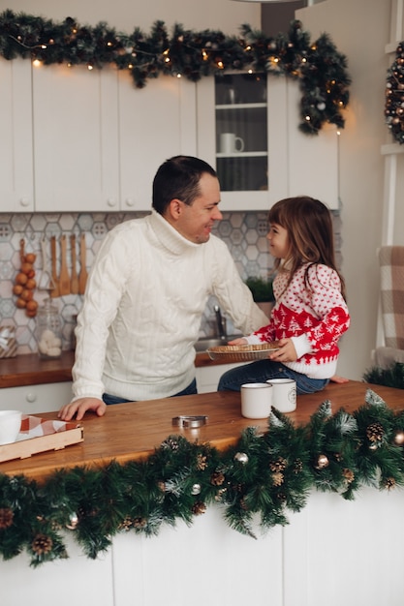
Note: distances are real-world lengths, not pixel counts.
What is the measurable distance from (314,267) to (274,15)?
2.26m

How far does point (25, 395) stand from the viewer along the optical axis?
3334 mm

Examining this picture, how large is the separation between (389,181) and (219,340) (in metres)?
1.19

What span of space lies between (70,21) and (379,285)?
5.77ft

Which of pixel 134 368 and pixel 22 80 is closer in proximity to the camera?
pixel 134 368

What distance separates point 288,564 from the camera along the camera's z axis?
195cm

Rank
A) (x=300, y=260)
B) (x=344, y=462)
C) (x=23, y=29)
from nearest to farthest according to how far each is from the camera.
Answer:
(x=344, y=462)
(x=300, y=260)
(x=23, y=29)

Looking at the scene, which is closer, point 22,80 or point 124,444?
point 124,444

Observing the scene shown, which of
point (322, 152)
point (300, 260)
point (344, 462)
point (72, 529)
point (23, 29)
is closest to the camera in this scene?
point (72, 529)

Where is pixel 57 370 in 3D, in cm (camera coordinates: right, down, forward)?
(-60, 28, 338)

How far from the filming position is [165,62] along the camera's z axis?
356 cm

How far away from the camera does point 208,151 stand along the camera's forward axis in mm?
3768

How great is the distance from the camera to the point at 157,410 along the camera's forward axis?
7.12ft

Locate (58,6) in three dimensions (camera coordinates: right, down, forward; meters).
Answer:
(-0.67, -1.39, 3.79)

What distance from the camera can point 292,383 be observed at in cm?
211

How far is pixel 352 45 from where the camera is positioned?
12.4 ft

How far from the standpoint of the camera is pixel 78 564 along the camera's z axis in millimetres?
1676

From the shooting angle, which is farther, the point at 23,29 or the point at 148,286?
the point at 23,29

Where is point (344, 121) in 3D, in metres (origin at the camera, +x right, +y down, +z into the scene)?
(0.67, -0.86, 3.81)

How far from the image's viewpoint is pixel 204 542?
1835mm

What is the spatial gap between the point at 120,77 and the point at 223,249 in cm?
111

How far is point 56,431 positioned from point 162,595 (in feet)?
1.43

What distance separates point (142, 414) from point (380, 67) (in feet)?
7.36
